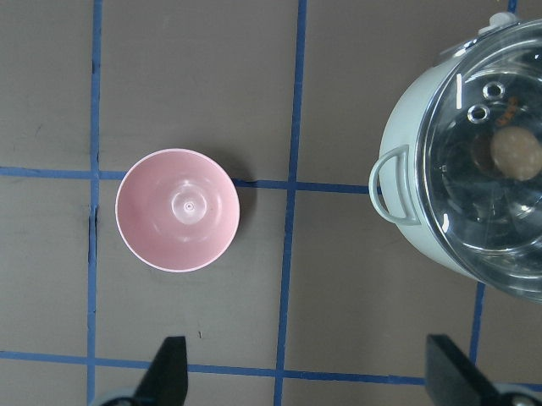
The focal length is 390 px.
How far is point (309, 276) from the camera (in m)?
0.480
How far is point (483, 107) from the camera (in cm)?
39.8
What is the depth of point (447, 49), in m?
0.448
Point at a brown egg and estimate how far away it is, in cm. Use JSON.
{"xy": [517, 150], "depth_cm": 41.4}
